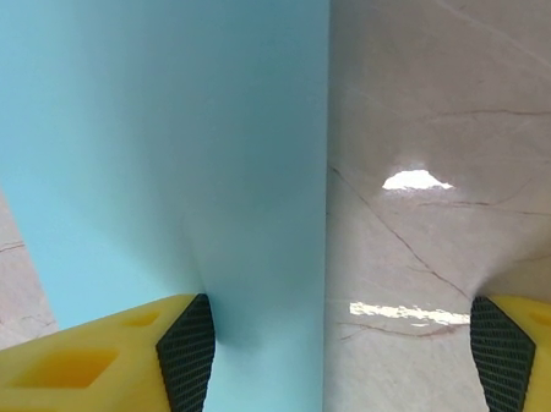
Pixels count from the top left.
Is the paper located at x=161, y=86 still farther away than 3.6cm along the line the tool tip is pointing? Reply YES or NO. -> NO
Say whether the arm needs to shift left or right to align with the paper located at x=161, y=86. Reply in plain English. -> With the gripper as reference, the paper located at x=161, y=86 sits to the left.
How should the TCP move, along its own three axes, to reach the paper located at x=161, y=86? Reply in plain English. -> In the gripper frame, the offset from the fingertips to the paper located at x=161, y=86 is 3.4cm to the left, 4.2cm up and 1.5cm forward.
